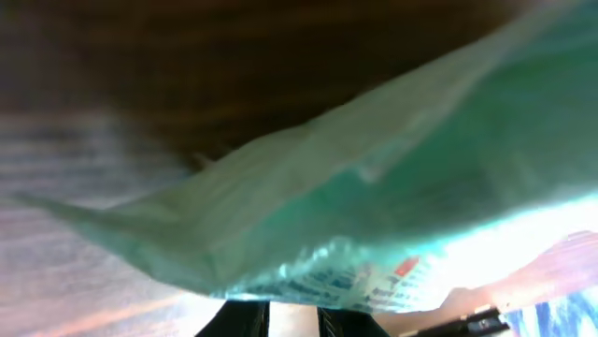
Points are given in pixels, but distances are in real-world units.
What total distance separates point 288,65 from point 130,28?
0.023 m

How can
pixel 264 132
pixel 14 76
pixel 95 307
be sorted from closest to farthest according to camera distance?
pixel 14 76 → pixel 264 132 → pixel 95 307

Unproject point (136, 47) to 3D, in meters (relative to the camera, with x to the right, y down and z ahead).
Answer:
(-0.022, -0.017, 0.041)

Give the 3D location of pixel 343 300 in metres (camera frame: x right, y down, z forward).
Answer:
(0.011, 0.030, 0.068)

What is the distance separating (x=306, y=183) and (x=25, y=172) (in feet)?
0.158

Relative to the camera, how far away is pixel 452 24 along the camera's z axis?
0.176 feet

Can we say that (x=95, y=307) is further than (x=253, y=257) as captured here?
Yes

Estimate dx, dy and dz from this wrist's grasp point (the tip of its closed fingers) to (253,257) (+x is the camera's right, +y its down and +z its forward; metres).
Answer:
(-0.009, -0.016, -0.031)

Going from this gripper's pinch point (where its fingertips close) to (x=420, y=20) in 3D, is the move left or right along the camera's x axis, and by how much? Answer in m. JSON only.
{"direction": "right", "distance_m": 0.021}

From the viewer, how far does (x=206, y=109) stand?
0.052 metres

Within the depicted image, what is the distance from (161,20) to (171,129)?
0.019 meters

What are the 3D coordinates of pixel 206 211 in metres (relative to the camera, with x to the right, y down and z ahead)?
(-0.019, 0.009, 0.062)

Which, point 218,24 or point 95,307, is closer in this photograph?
point 218,24

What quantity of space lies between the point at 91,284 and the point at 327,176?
0.233 ft

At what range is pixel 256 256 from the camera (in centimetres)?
6.3

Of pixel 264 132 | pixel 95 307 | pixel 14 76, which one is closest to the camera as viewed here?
pixel 14 76

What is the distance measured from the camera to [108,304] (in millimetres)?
91

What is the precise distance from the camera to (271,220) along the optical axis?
0.061 meters

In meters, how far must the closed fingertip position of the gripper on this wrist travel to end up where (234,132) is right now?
0.057

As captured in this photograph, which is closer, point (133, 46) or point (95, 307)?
point (133, 46)

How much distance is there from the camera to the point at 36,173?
5.0 centimetres

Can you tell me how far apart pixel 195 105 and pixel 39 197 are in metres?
0.034

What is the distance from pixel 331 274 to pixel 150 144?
0.149ft

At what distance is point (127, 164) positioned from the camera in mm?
54

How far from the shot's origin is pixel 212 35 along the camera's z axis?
43mm

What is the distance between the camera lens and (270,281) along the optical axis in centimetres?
6.4
